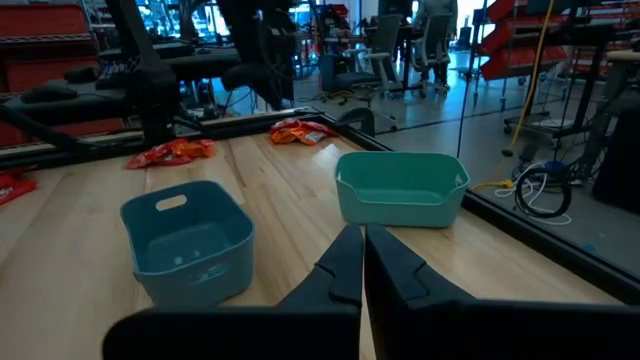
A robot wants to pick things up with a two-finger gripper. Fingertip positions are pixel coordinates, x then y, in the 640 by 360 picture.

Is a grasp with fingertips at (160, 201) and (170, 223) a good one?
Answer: Yes

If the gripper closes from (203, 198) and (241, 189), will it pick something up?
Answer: No

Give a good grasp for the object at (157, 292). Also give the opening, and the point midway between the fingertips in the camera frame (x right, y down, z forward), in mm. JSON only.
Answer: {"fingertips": [[215, 233], [260, 221]], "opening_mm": 47, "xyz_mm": [-89, 47, 343]}

